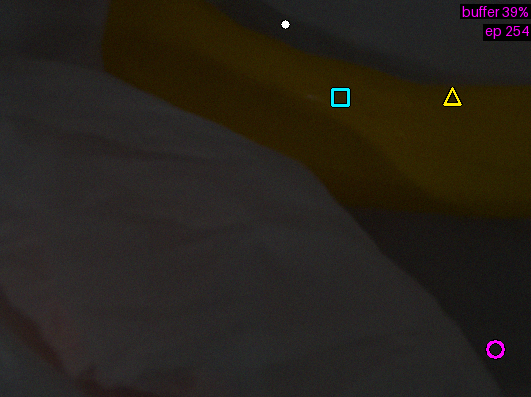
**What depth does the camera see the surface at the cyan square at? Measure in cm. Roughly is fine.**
12

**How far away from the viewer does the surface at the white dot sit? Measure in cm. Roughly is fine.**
13

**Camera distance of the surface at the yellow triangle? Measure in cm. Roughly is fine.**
11

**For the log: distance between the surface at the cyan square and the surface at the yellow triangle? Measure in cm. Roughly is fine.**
3

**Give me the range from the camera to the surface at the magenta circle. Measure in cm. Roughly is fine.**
11

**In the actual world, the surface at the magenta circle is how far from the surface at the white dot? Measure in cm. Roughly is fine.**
10

